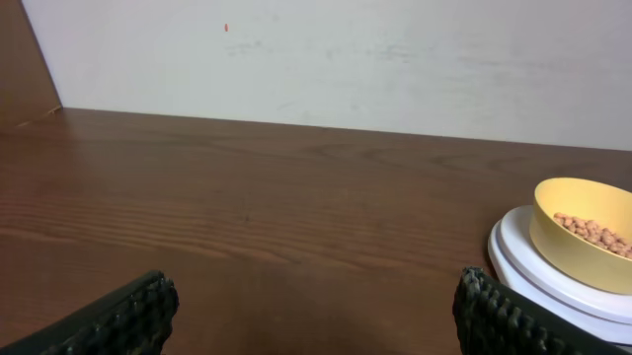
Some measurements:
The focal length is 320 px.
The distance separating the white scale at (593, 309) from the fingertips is 0.285 m.
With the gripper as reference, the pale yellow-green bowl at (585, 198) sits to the right.
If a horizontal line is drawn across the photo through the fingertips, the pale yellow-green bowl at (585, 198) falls above it.
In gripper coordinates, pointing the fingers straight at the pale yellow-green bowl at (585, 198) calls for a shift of 0.274 m to the right and 0.090 m down.
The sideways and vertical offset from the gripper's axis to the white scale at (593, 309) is 0.223 m to the right and 0.136 m down.
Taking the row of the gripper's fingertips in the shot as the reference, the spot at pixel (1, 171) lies above it.
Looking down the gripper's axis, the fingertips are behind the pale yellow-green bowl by 0.214 m.
